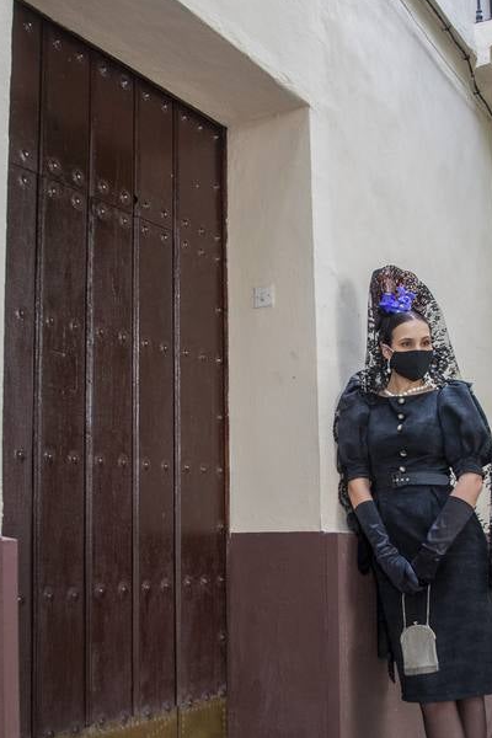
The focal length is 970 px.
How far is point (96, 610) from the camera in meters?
2.80

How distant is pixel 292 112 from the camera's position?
3571 mm

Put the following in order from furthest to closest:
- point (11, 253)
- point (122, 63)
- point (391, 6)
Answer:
point (391, 6) → point (122, 63) → point (11, 253)

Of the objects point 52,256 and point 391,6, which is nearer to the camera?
point 52,256

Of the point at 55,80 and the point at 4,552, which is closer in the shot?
the point at 4,552

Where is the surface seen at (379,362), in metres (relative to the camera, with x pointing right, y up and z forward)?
(0.47, 0.02, 3.39)

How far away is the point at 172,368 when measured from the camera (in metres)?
3.25

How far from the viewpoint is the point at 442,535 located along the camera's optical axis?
2995 mm

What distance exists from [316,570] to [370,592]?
332 mm

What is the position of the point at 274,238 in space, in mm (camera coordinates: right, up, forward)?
(104, 473, 3510)

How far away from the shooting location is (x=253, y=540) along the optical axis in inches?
133

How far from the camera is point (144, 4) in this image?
291cm

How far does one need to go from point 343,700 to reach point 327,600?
330 millimetres

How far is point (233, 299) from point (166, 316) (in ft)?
1.29

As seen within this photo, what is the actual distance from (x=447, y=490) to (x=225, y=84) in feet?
5.23

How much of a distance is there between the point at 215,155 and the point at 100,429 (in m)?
1.29

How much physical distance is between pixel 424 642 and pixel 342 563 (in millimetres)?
406

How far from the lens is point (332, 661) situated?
10.5ft

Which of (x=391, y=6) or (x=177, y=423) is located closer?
(x=177, y=423)

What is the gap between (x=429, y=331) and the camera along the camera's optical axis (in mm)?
3328

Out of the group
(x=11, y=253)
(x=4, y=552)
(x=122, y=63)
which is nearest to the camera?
(x=4, y=552)

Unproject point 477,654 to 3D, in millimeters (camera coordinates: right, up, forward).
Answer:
(734, -905, 3042)

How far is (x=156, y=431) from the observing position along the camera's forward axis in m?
3.14
